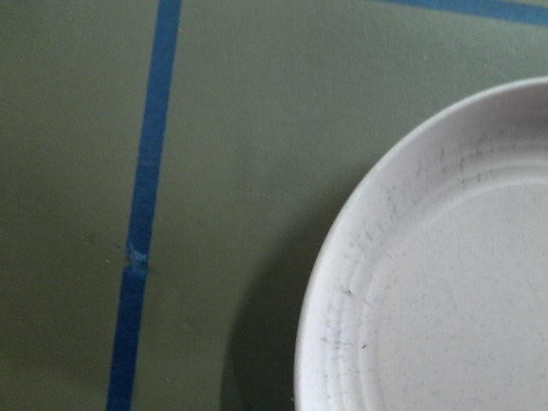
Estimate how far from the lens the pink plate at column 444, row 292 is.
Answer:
Approximately 16.8 centimeters.
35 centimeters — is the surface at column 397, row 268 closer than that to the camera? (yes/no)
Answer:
Yes.
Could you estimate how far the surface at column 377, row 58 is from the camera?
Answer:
Approximately 18.4 centimeters.
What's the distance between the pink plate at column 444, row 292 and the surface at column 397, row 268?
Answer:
Approximately 2.3 centimeters.
